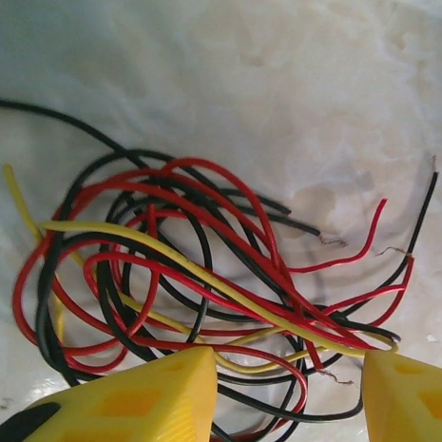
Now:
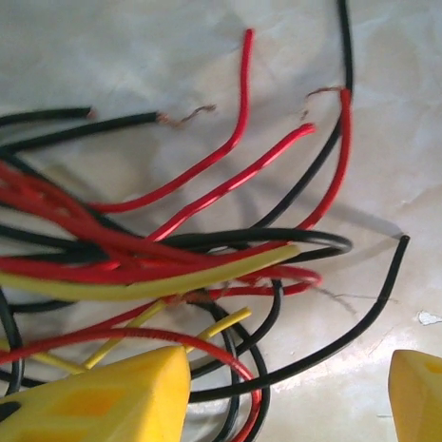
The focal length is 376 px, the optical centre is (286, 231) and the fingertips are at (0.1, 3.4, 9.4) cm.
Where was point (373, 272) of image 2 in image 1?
[413, 306]
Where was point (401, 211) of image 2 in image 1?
[435, 274]
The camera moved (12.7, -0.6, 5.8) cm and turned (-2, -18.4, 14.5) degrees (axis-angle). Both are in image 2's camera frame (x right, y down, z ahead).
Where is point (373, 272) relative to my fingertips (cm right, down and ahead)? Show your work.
In image 1: (413, 306)
Lens distortion: small
Without the rotation = (413, 306) rotated by (2, 18.4, -14.5) degrees = (585, 248)
Parallax in x = 585 - 373 = 212 px
Pixels from centre = 585 - 286 = 299 px
Depth = (focal length * move right - pixels from centre * move ahead) / parallax = (376 * 12.7 - 299 * 5.8) / 212 = (4775.2 - 1734.2) / 212 = 3041 / 212 = 14.3 cm
Right of the camera = (x - centre x) * depth / focal length = (373 - 286) * 14.3 / 376 = 3.3 cm
Down from the camera = (y - centre y) * depth / focal length = (272 - 231) * 14.3 / 376 = 1.6 cm
From the fingertips = (right, down, depth) - fingertips = (3.3, 1.6, 14.3) - (0.1, 3.4, 9.4) = (3.2, -1.8, 4.9) cm
Would the fingertips close on that exact spot? no
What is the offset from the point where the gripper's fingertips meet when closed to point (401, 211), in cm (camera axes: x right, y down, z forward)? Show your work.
In image 1: (435, 274)
Lens distortion: small
Without the rotation = (435, 274) rotated by (2, 18.4, -14.5) degrees = (606, 204)
Parallax in x = 606 - 401 = 205 px
Pixels from centre = 606 - 286 = 320 px
Depth = (focal length * move right - pixels from centre * move ahead) / parallax = (376 * 12.7 - 320 * 5.8) / 205 = (4775.2 - 1856) / 205 = 2919.2 / 205 = 14.2 cm
Right of the camera = (x - centre x) * depth / focal length = (401 - 286) * 14.2 / 376 = 4.3 cm
Down from the camera = (y - centre y) * depth / focal length = (211 - 231) * 14.2 / 376 = -0.8 cm
From the fingertips = (right, down, depth) - fingertips = (4.3, -0.8, 14.2) - (0.1, 3.4, 9.4) = (4.2, -4.2, 4.8) cm
Would the fingertips close on that exact spot? no
